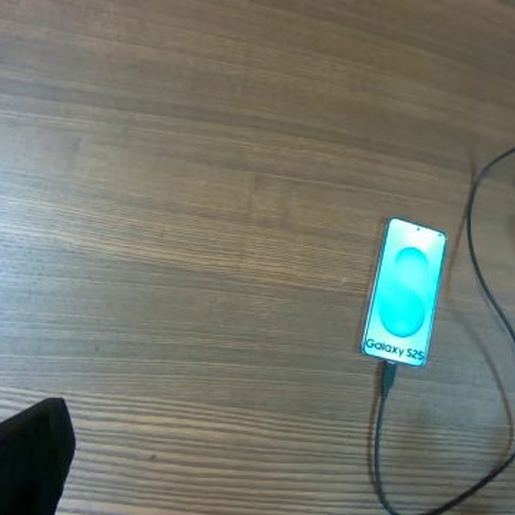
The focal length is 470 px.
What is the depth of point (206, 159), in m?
0.45
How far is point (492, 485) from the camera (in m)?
0.49
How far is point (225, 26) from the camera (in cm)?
47.3
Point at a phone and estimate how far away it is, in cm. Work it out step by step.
Location: (406, 281)
Edges: (392, 361), (418, 225)
Size in pixels = √((418 - 392)² + (361 - 225)²) = 138 px
Real size ≈ 14.5 cm
Depth = focal length · real size / size in pixels = 470 · 14.5 / 138 = 49.4 cm
